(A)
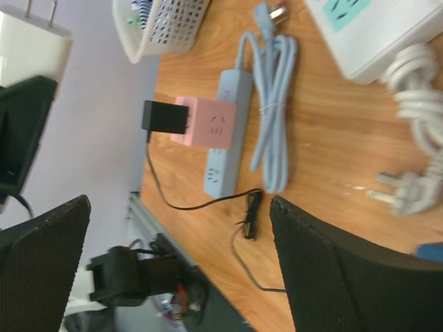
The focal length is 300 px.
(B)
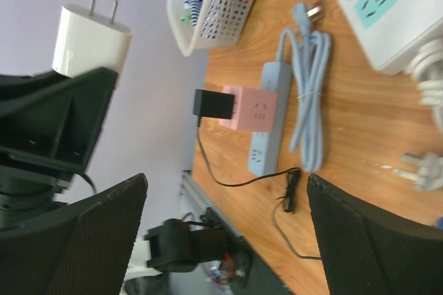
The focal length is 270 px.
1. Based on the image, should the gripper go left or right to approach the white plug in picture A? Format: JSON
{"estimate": "left"}
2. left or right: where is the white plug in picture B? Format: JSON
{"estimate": "left"}
